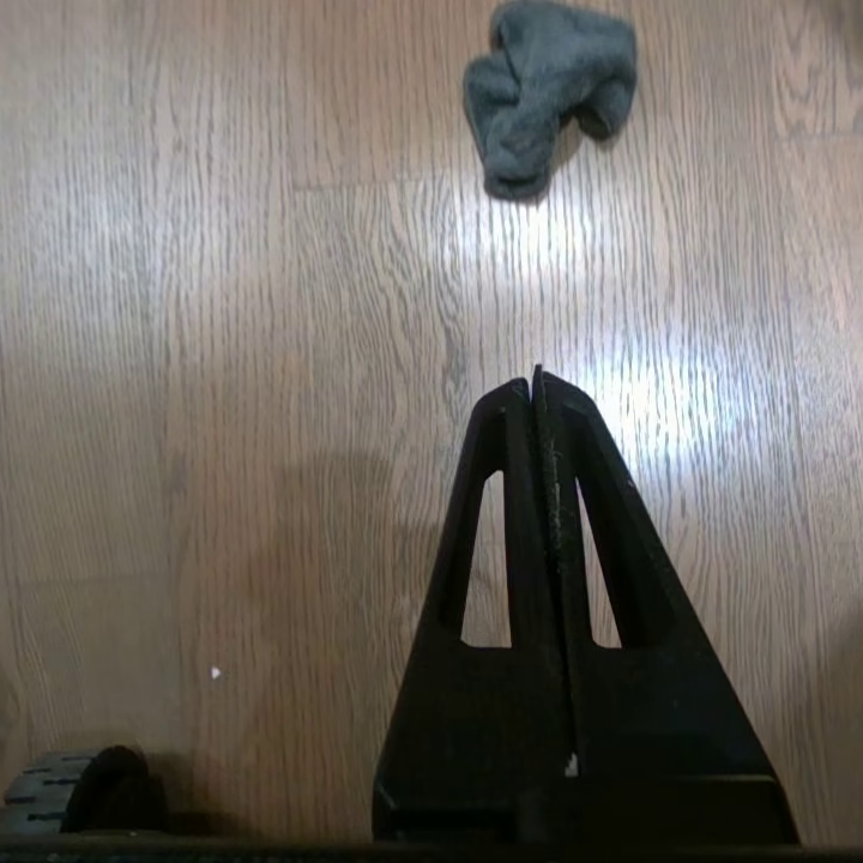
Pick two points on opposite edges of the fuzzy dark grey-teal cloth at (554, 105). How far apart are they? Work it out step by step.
Physical size ≈ 12.6 cm
Endpoints: (463, 85), (623, 121)
Apparent size = √((623 − 463)² + (121 − 85)²) = 164 px
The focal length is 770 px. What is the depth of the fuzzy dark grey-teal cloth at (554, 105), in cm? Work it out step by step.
Depth = focal length × physical size / apparent size = 770 × 12.6 / 164 = 59.2 cm
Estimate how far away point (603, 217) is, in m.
0.607
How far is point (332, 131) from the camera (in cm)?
61.8
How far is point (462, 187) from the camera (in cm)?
61.2
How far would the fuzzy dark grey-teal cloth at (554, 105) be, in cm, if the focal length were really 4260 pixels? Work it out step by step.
Depth = focal length × physical size / apparent size = 4260 × 12.6 / 164 = 327.3 cm
